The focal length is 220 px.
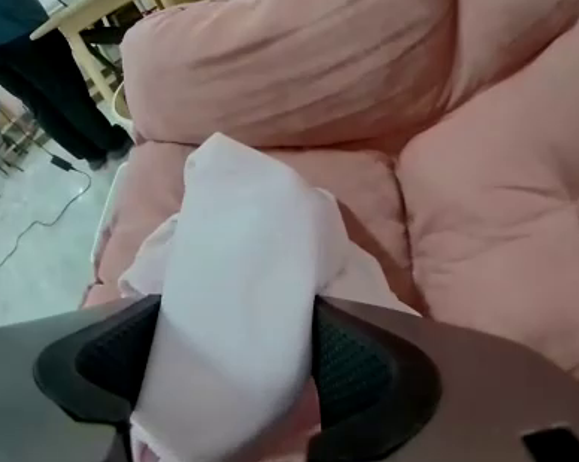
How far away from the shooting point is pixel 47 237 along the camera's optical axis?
791 millimetres

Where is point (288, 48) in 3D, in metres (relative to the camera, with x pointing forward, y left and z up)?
(0.154, -0.007, 0.153)

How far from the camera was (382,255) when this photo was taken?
0.712ft

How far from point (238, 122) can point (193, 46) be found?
3.56 inches

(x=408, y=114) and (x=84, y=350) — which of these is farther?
(x=408, y=114)

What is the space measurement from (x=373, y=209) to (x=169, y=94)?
24.7 centimetres

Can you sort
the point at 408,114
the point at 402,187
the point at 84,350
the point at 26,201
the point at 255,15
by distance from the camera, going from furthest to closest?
the point at 26,201 > the point at 402,187 > the point at 408,114 > the point at 255,15 > the point at 84,350

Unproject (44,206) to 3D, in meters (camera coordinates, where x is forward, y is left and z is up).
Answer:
(0.887, 1.503, 0.075)

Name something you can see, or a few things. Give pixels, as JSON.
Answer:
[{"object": "cloth", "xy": [232, 279]}]

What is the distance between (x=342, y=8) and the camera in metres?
0.13

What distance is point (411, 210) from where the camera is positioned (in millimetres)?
221

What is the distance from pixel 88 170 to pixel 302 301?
59.56 inches

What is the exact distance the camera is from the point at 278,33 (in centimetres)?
14.8

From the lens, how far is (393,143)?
0.743ft

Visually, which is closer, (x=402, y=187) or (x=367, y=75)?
(x=367, y=75)

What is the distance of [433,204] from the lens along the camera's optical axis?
19.9 cm

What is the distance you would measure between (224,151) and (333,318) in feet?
0.35

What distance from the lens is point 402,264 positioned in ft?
0.72
